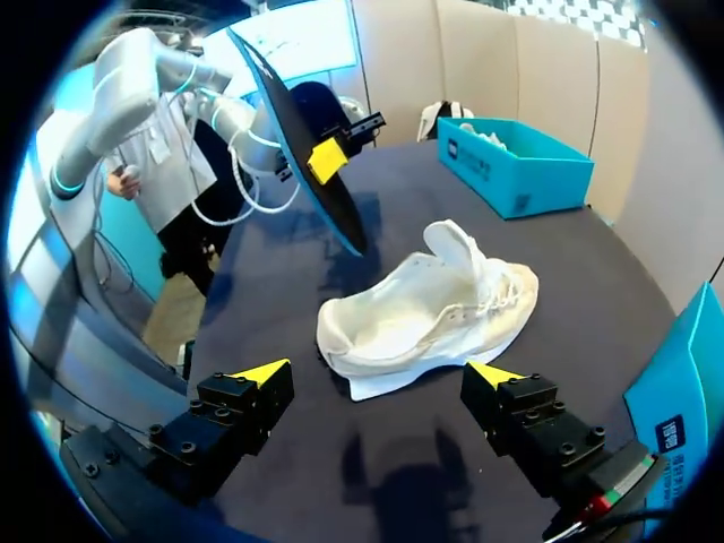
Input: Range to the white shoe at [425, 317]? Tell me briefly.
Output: It's roughly 25.1 centimeters from the lens.
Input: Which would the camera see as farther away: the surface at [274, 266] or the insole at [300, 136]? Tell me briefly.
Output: The surface at [274, 266], it's more distant.
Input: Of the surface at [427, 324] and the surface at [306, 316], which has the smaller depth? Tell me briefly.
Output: The surface at [427, 324] is closest.
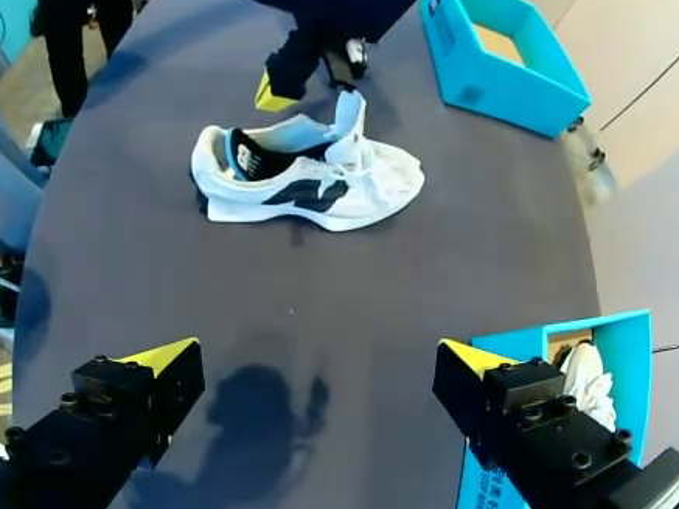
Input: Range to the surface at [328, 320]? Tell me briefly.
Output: It's roughly 38.9 centimeters from the lens.
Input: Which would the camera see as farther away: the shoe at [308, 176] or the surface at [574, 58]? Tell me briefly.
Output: The surface at [574, 58], it's more distant.
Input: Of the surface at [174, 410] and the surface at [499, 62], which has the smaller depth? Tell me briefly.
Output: The surface at [174, 410] is closest.
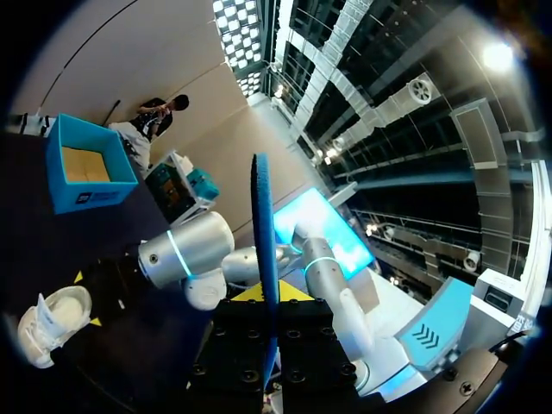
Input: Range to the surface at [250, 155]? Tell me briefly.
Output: It's roughly 238.7 centimeters from the lens.
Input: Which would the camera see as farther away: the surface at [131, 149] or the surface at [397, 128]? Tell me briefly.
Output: The surface at [397, 128], it's more distant.
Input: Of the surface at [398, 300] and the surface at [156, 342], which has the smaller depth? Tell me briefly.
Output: The surface at [156, 342] is closest.
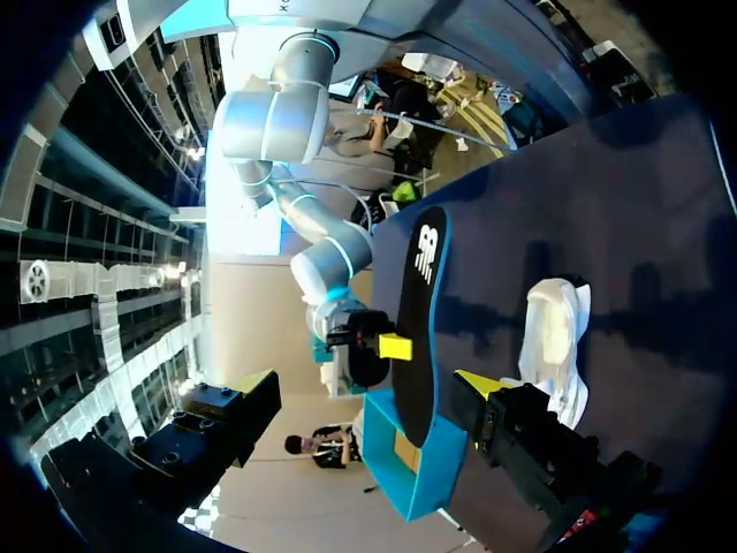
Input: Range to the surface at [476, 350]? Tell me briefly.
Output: It's roughly 50.5 centimeters from the lens.
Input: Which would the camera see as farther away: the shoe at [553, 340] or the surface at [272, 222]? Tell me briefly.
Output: The surface at [272, 222], it's more distant.
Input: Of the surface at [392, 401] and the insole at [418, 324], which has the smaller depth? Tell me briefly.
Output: The insole at [418, 324] is closest.
